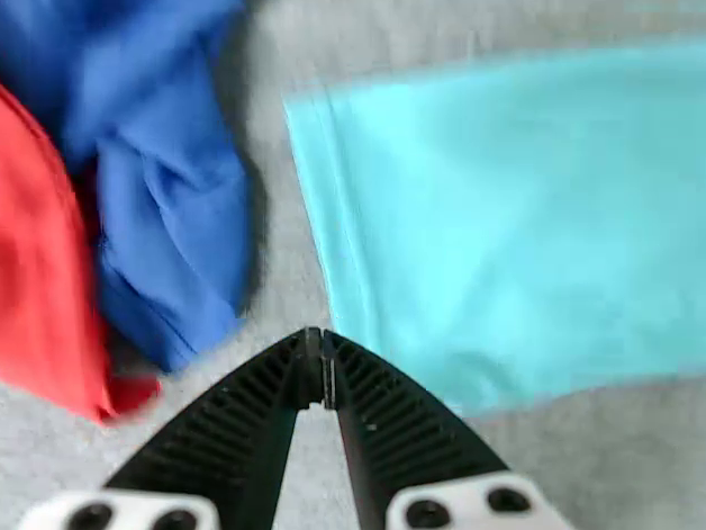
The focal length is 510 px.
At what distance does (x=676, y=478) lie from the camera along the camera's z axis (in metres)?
0.244

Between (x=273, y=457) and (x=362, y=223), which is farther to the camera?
(x=362, y=223)

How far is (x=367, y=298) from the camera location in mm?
208

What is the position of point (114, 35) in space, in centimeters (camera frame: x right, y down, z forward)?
(-7.7, -7.4, 16.3)

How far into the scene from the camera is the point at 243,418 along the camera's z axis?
0.319 ft

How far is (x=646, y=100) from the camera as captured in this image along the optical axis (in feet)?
0.629

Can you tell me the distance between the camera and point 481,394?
0.214 m

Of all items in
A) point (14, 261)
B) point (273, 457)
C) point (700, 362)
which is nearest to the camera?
point (273, 457)

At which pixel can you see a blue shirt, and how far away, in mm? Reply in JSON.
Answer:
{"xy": [163, 162], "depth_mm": 177}

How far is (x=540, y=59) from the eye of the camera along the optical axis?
0.642 ft

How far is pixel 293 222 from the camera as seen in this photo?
0.713 feet

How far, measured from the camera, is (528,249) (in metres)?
0.205

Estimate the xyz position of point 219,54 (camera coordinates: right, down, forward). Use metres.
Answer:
(-0.053, -0.084, 0.201)

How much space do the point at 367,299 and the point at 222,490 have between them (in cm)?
13.2

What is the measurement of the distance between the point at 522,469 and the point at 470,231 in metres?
0.120

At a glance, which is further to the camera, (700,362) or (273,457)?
(700,362)

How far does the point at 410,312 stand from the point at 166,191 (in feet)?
0.347

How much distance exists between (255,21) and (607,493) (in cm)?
26.1
